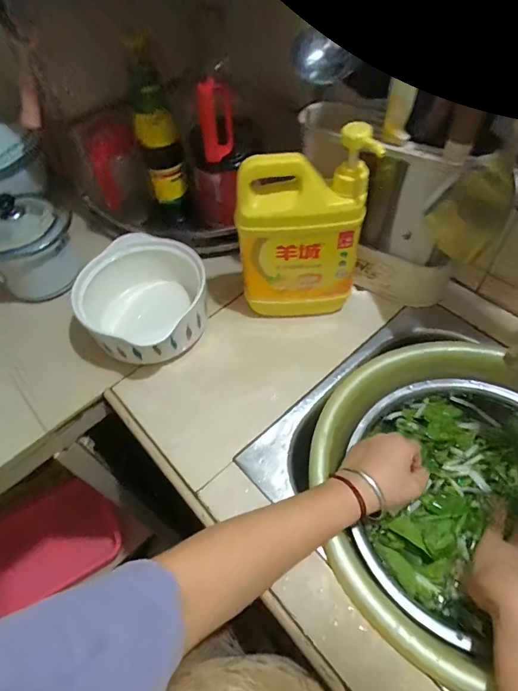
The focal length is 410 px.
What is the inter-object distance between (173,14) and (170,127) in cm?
15.1

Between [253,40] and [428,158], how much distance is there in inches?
10.47

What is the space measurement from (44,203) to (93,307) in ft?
0.548

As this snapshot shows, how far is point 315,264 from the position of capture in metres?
0.502

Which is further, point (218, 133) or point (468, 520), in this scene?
point (218, 133)

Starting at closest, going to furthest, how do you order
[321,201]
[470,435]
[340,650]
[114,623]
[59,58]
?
[114,623]
[340,650]
[321,201]
[470,435]
[59,58]

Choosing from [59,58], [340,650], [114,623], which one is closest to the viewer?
[114,623]

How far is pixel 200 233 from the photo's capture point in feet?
2.036

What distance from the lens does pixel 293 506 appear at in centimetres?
38.2

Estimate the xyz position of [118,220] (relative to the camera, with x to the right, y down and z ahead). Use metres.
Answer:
(-0.231, -0.206, 0.670)

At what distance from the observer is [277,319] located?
1.950 ft

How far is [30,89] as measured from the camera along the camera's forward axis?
0.557 meters

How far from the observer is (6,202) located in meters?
0.545

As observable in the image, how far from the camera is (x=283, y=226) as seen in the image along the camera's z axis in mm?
458

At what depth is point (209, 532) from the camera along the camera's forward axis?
13.94 inches

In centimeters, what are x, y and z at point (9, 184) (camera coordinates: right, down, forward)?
(-39.8, -25.6, 64.8)

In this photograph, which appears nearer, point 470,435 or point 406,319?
point 470,435

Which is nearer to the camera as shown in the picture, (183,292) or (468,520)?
(468,520)

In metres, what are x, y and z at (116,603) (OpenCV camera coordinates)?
(-0.091, 0.164, 0.258)

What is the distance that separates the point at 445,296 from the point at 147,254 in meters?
0.437

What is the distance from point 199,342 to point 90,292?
162 mm

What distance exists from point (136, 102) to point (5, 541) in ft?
2.049

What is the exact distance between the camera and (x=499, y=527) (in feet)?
1.525
